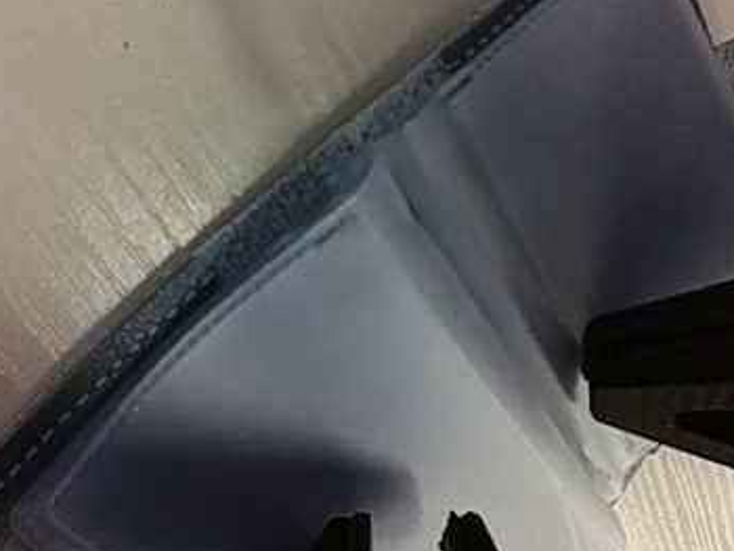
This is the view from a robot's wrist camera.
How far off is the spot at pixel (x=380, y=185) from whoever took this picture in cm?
About 9.7 cm
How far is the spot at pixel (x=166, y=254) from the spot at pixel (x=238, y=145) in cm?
About 1.6 cm
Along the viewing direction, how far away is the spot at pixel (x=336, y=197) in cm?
About 9.4 cm
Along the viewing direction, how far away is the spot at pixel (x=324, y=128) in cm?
About 9.4 cm
